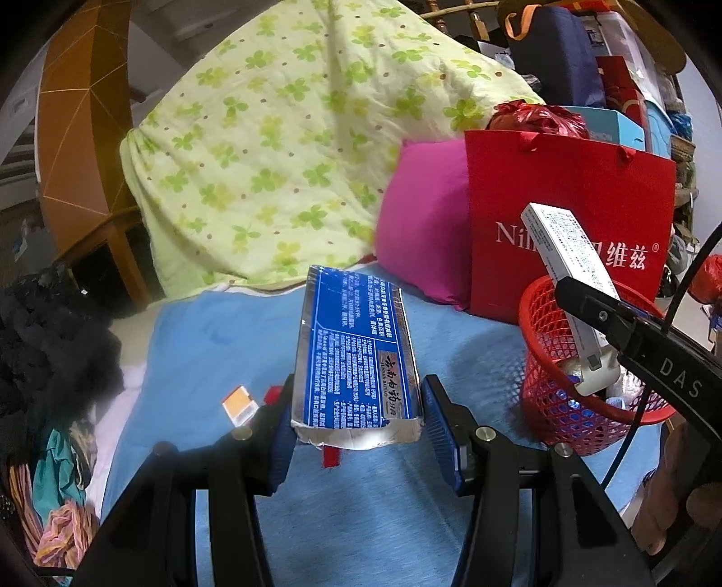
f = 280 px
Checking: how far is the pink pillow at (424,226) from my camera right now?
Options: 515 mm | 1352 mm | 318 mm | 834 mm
515 mm
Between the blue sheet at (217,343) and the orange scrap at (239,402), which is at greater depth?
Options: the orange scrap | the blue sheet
the blue sheet
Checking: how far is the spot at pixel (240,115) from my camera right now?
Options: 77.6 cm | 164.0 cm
77.6 cm
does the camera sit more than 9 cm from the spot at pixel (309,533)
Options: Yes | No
Yes
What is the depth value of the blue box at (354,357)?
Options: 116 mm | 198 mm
116 mm
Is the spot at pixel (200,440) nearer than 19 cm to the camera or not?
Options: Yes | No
No
